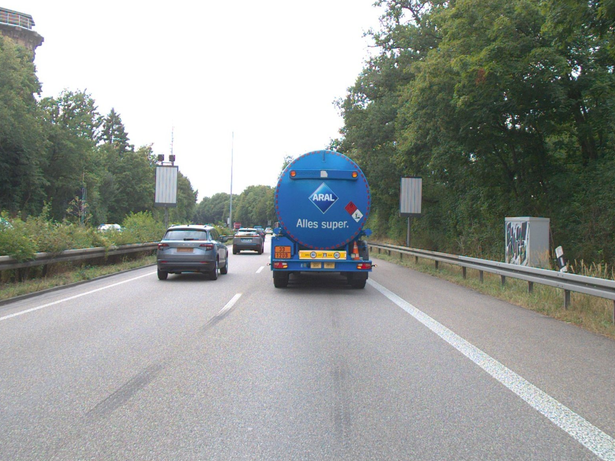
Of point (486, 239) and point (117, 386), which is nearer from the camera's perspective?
point (117, 386)

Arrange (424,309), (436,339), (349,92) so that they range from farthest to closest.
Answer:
(349,92)
(424,309)
(436,339)

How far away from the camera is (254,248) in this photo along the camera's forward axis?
37.9 metres

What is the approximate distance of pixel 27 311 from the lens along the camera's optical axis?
11683 mm

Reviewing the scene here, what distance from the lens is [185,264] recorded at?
17.7 m

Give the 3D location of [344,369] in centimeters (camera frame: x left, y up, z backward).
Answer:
(-39, -141, -681)

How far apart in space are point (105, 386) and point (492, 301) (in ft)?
32.5

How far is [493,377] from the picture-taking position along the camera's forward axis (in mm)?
6567

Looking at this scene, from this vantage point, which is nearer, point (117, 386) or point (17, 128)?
point (117, 386)

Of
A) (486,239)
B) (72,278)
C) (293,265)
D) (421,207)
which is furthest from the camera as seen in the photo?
(421,207)

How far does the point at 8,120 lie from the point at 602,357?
4576cm

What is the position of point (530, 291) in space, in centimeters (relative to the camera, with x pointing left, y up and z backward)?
(-508, -133, -1450)

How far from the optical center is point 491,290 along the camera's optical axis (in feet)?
52.3

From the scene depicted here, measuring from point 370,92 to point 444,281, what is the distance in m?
25.5

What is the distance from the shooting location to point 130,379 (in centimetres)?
638

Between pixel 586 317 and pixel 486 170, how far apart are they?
1912cm

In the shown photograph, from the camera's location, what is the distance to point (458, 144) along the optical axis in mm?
22431

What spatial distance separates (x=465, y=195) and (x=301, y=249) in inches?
822

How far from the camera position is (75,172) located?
210 ft

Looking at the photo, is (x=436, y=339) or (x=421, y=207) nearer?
(x=436, y=339)

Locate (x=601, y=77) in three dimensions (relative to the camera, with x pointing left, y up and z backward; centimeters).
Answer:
(-880, 438, -1903)

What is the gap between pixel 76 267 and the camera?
2005 cm

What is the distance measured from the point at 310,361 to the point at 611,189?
574 inches
